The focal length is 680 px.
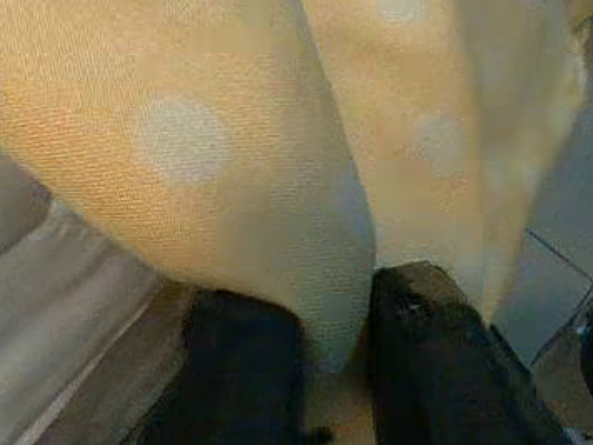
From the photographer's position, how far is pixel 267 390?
2.54 inches

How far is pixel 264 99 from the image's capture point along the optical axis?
73mm

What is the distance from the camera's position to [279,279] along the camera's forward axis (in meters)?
0.077

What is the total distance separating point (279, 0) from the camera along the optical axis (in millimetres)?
78

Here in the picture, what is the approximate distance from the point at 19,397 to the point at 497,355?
15.2cm

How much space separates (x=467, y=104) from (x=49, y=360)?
13.4 cm

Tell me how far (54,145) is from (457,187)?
0.066m

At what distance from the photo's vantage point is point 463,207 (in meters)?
0.111

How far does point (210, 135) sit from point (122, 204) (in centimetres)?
1.1

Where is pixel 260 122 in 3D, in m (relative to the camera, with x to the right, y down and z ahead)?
(-0.004, -0.011, 0.073)

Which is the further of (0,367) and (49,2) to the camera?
(0,367)

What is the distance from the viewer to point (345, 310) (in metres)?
0.085

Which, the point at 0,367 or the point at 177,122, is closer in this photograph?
the point at 177,122

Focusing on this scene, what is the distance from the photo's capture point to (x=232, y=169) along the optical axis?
0.234 ft

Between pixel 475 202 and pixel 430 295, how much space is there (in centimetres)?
3.8

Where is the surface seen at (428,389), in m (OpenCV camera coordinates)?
(0.013, 0.017, 0.067)

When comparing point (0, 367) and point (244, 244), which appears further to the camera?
point (0, 367)

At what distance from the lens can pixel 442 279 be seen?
87 millimetres

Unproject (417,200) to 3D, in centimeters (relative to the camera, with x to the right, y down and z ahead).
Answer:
(1.8, -0.3, 10.5)

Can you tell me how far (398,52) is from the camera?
0.343ft

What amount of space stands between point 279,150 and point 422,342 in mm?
26
